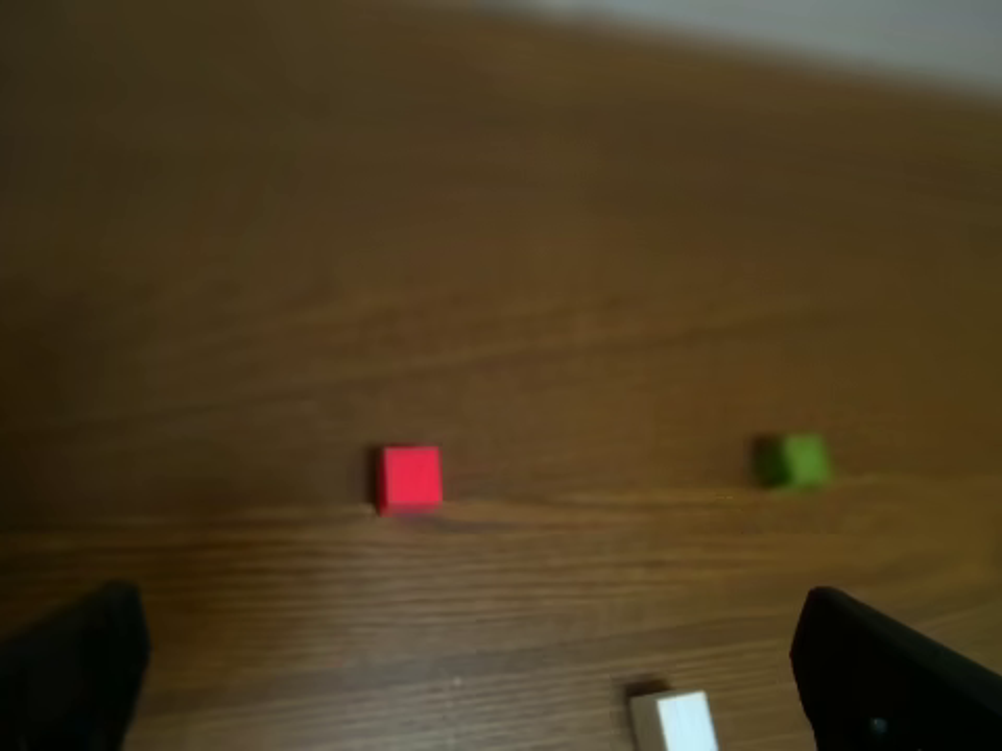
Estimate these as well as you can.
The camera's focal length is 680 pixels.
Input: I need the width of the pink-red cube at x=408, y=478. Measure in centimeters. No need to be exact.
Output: 3
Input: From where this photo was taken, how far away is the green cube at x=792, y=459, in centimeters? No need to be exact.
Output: 39
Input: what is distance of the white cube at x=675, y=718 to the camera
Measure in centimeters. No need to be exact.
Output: 31
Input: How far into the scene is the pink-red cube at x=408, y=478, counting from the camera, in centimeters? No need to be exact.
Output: 32
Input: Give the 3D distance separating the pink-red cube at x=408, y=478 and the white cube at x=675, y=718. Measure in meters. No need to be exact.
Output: 0.17
